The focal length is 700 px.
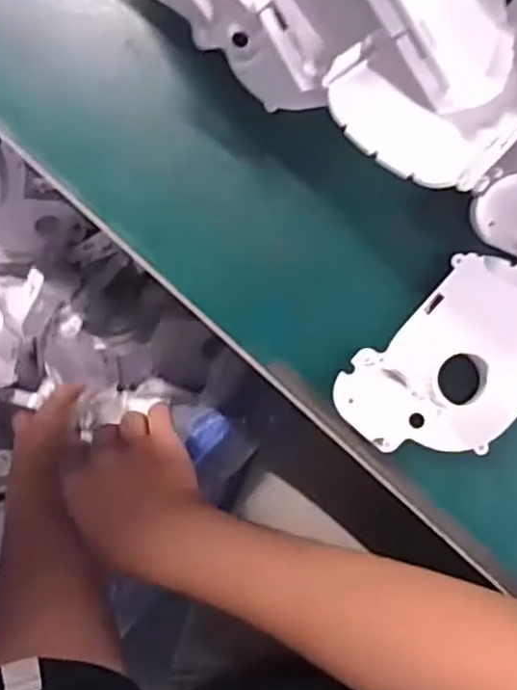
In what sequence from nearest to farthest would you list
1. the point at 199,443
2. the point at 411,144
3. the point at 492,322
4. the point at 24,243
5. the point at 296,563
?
1. the point at 411,144
2. the point at 492,322
3. the point at 296,563
4. the point at 199,443
5. the point at 24,243

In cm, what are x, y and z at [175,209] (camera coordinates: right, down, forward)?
(-3.8, -6.3, 33.2)

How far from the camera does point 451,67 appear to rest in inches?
9.45

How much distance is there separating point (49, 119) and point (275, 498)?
286mm

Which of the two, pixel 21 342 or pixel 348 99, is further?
pixel 21 342

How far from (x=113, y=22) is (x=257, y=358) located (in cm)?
16.7

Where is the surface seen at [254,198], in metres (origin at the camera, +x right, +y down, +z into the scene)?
(-0.001, -0.068, 0.331)

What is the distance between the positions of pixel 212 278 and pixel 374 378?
90 mm

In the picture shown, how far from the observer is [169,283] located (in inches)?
13.14

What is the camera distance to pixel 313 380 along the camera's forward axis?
1.084ft

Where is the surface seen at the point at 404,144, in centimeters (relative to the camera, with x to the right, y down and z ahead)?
(5.2, -7.1, 24.8)

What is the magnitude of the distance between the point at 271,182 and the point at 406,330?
9.3 cm

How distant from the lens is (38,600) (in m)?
0.402

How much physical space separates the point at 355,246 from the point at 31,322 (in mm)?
395

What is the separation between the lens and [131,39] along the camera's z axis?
13.19 inches

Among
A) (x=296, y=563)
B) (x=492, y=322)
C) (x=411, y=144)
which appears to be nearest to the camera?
(x=411, y=144)

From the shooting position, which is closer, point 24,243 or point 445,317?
point 445,317

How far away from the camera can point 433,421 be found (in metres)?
0.312

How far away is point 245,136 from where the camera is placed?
12.97 inches

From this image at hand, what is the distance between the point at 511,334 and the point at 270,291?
113 millimetres

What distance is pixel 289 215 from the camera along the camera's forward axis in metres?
0.331

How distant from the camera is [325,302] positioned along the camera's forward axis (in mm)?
332

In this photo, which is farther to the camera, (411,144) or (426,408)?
(426,408)
